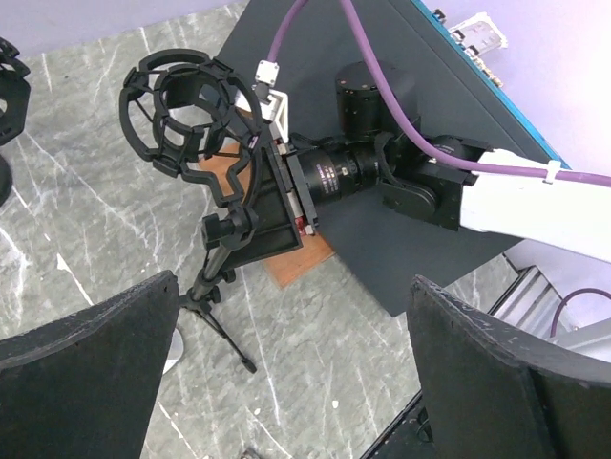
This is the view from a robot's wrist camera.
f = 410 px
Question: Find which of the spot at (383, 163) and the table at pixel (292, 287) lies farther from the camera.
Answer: Probably the table at pixel (292, 287).

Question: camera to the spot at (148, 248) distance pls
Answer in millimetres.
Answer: About 535 millimetres.

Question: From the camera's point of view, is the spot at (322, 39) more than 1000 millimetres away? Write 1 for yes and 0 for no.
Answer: 0

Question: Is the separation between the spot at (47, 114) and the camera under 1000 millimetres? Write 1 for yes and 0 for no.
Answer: 1

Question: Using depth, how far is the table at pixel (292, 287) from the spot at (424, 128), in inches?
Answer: About 10.8 inches, straight-line.

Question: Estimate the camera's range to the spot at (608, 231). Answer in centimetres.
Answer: It's roughly 29.9 centimetres from the lens.

